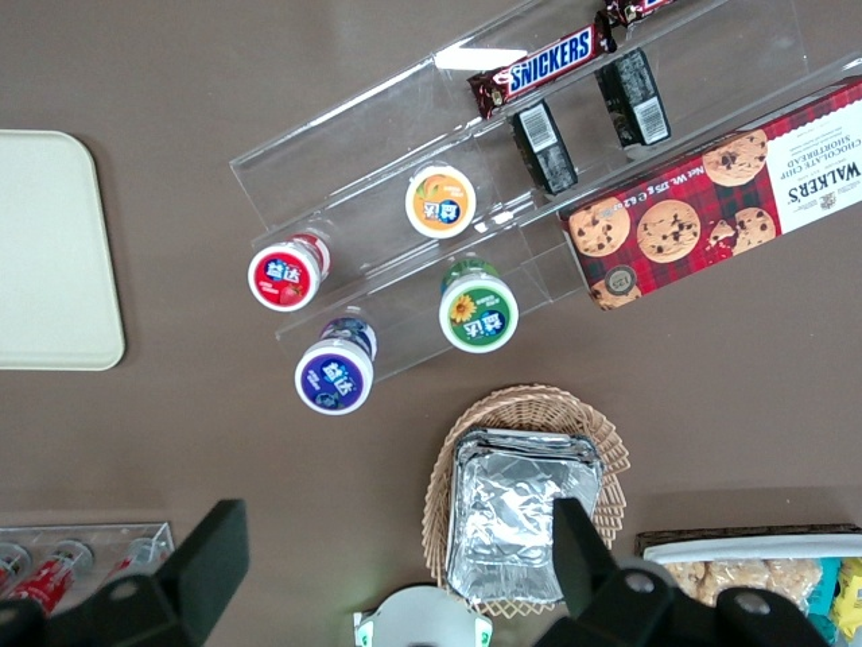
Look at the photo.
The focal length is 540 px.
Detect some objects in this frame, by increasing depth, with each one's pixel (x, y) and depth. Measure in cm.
- small black box: [628, 88], 39.6 cm
- small black box: [539, 140], 40.2 cm
- chocolate bar: [493, 89], 42.9 cm
- clear plastic bin: [418, 112], 52.4 cm
- clear acrylic shelf: [341, 177], 54.0 cm
- clear plastic bin: [402, 302], 55.6 cm
- silver foil package: [505, 483], 56.3 cm
- wicker basket: [532, 407], 61.2 cm

